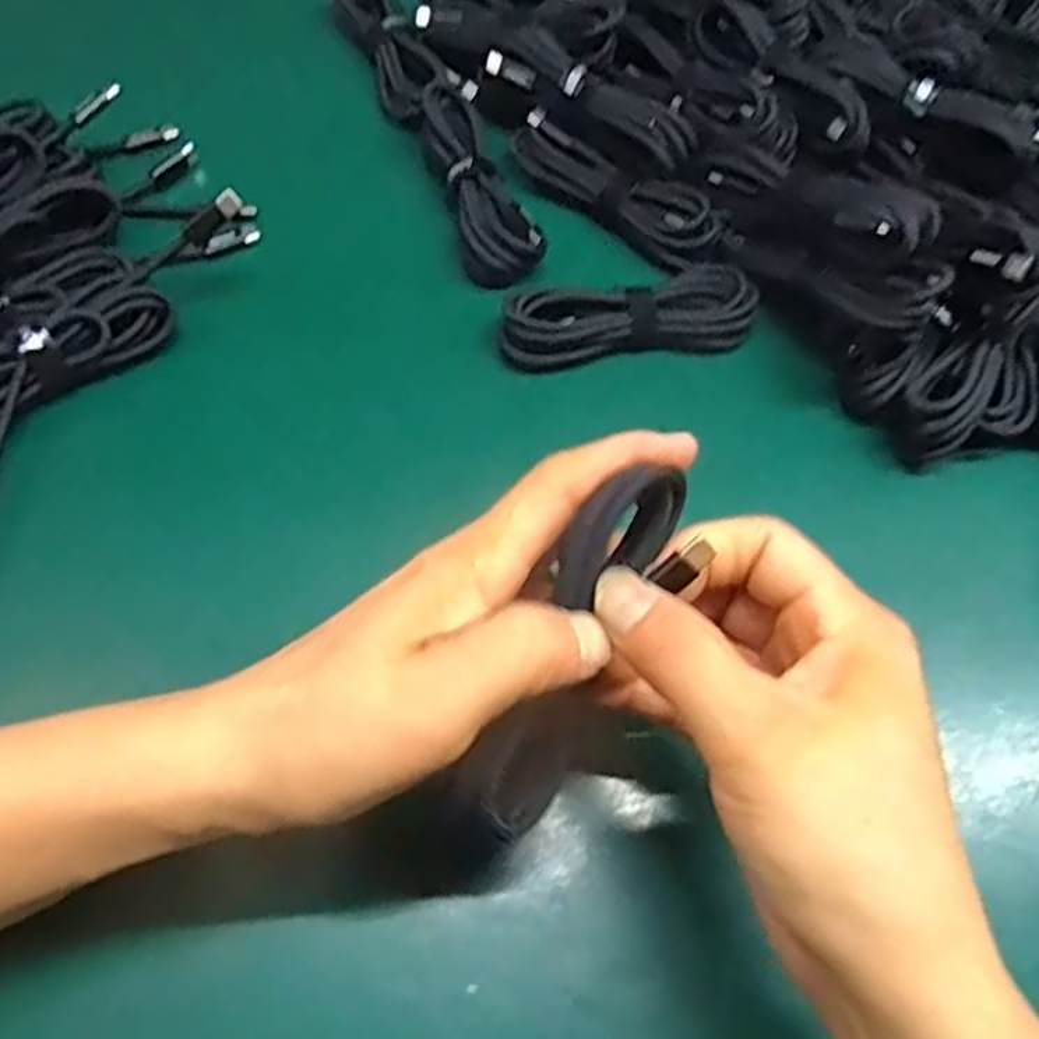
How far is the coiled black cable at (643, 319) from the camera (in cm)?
37.2
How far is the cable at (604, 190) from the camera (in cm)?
40.9
